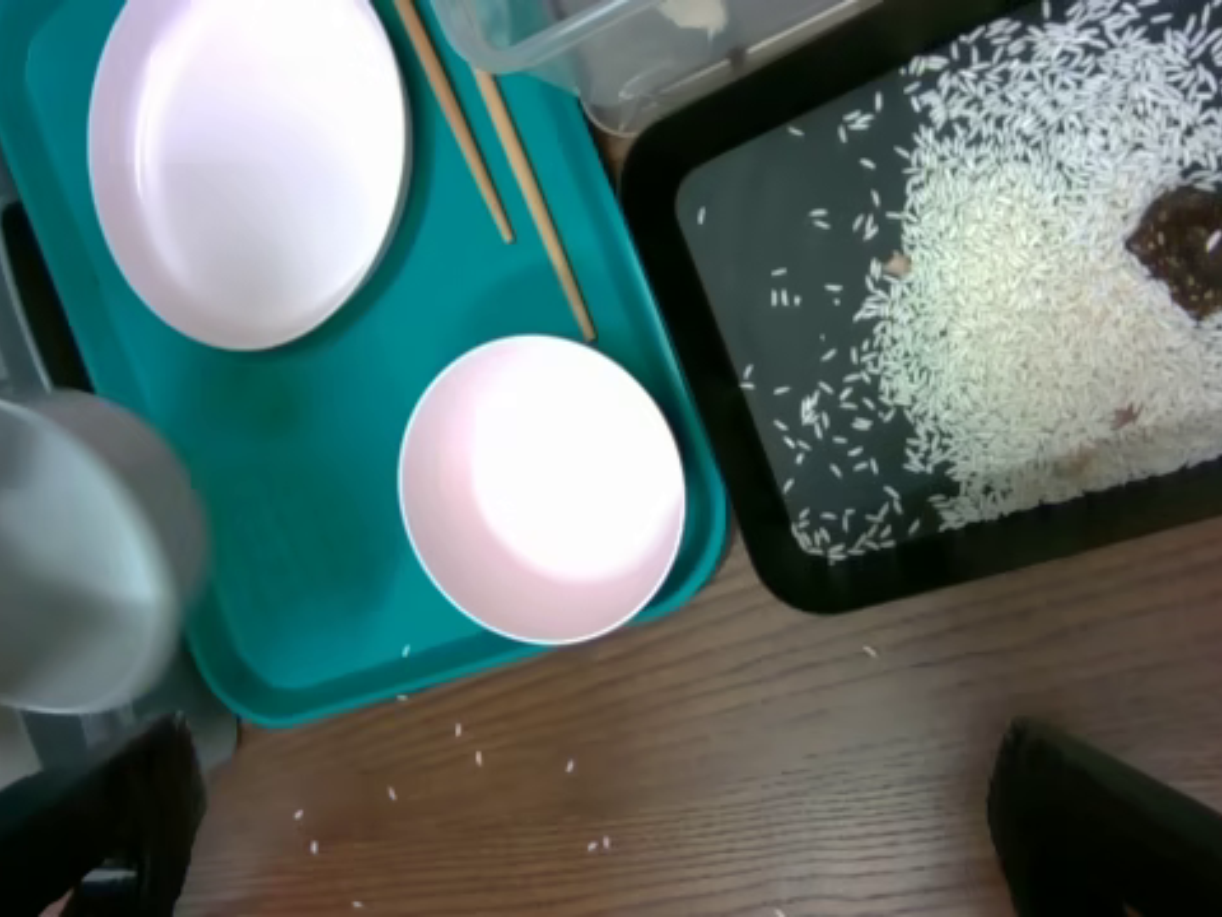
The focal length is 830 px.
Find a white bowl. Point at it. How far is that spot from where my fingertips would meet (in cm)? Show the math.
Where the fingertips would meet: at (589, 758), depth ≈ 9.5 cm
White bowl: at (538, 449), depth ≈ 36.0 cm
Ahead = object depth - fingertip depth = 36.0 - 9.5 = 26.5 cm
Right of the fingertips ≈ -2.3 cm
Down from the fingertips ≈ -3.7 cm
Straight-line distance = sqrt(ahead^2 + right^2 + down^2) = sqrt(26.5^2 + (-2.3)^2 + (-3.7)^2) = 26.9 cm
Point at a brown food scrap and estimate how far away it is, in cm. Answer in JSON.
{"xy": [1218, 276], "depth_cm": 26.6}
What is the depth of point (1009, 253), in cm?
28.8
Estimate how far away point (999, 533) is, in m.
0.30
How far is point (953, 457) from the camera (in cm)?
30.5
